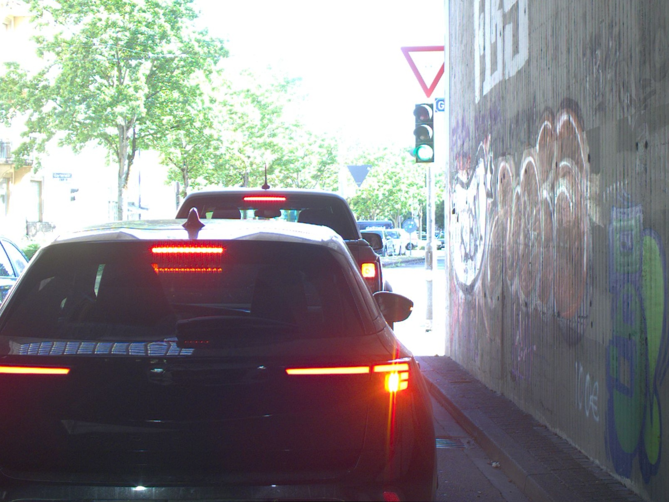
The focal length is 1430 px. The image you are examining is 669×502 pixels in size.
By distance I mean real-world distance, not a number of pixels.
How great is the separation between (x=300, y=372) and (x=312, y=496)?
473mm

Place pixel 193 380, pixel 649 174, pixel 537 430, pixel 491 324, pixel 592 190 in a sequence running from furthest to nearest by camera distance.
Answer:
1. pixel 491 324
2. pixel 537 430
3. pixel 592 190
4. pixel 649 174
5. pixel 193 380

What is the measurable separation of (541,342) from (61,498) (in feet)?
21.7

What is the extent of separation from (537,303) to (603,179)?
8.06 ft

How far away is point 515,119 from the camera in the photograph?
11777 millimetres

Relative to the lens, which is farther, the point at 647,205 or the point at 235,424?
the point at 647,205

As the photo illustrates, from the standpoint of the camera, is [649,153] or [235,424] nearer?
[235,424]

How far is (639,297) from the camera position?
770 cm

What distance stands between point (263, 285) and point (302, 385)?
1.64 ft

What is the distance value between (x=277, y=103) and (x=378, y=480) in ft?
241

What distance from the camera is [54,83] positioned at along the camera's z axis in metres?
56.5

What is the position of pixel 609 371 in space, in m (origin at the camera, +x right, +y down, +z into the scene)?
(1.60, 0.70, 8.35)

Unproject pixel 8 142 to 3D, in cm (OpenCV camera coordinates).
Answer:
(-1414, -465, 6188)

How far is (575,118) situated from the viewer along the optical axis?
371 inches

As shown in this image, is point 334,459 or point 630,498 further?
point 630,498

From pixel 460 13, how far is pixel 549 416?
6.32 m

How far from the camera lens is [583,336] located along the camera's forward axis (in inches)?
358

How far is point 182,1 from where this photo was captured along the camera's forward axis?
54.8 m

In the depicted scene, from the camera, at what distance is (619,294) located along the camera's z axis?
8103 mm

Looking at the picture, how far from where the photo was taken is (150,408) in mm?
4567

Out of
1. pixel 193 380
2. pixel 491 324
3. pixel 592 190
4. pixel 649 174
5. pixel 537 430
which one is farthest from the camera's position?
pixel 491 324

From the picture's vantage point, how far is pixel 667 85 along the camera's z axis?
23.3 ft

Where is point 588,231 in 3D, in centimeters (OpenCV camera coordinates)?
(160, -12, 906)
